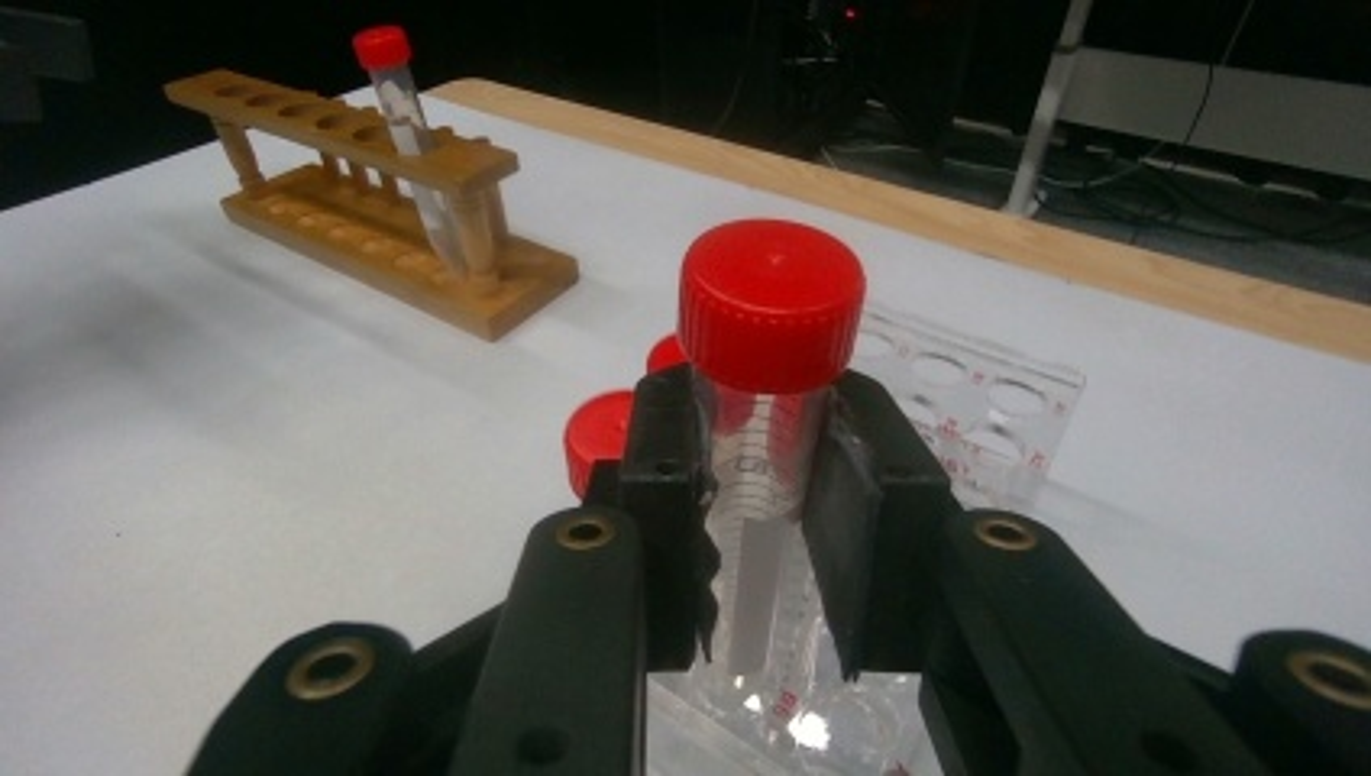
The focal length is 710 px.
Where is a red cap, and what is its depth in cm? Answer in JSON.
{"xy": [774, 282], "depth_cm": 6.5}
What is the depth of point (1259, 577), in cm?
24.0
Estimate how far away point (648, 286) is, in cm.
38.3
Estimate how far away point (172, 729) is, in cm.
20.9
